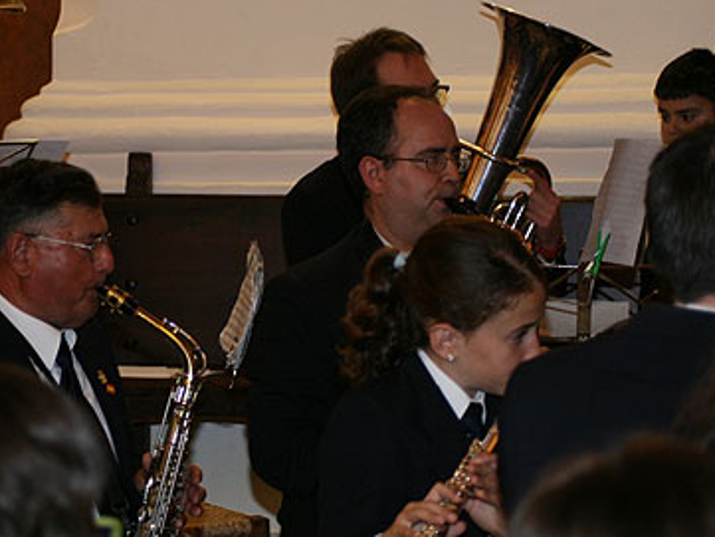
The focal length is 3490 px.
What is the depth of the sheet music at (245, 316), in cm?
691.8
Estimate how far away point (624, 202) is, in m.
8.266
